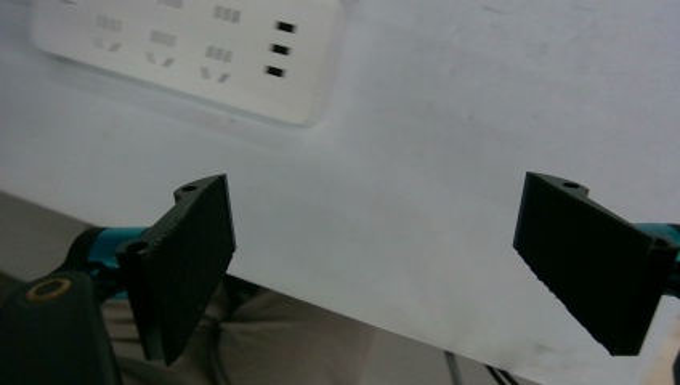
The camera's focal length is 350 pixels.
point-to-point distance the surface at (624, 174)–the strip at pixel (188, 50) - 29.7 cm
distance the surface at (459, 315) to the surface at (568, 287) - 18.2 cm
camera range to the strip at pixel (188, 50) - 23.1 cm
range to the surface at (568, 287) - 8.8 cm
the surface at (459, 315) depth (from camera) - 25.5 cm
